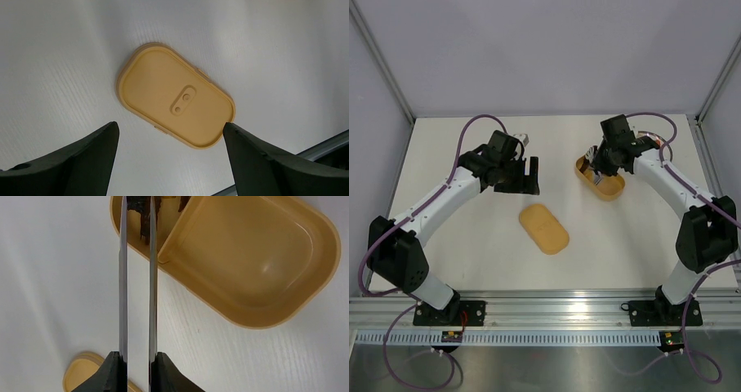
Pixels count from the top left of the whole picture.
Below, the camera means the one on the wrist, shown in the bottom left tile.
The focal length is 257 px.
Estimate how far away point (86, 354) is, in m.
0.361
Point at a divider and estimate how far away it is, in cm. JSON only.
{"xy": [185, 210], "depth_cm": 21.8}
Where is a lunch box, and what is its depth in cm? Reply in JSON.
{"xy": [297, 306], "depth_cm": 20.5}
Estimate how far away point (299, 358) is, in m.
0.252
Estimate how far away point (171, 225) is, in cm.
25.4
